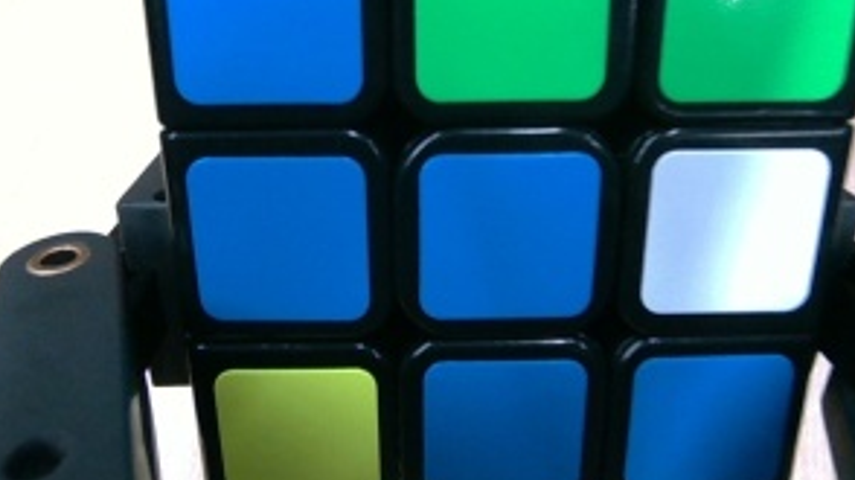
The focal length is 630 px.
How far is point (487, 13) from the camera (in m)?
0.062
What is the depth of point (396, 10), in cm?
6.2
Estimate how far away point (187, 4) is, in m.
0.062
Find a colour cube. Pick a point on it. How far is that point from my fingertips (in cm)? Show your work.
Where the fingertips would meet: at (469, 162), depth ~ 11.2 cm
Colour cube: at (510, 71), depth ~ 6.3 cm
Forward = object depth - fingertip depth = 6.3 - 11.2 = -4.9 cm
Right of the fingertips ~ 0.0 cm
Down from the fingertips ~ -1.0 cm
Straight-line distance = sqrt(forward**2 + right**2 + down**2) = sqrt((-4.9)**2 + 0.0**2 + (-1.0)**2) = 5.0 cm
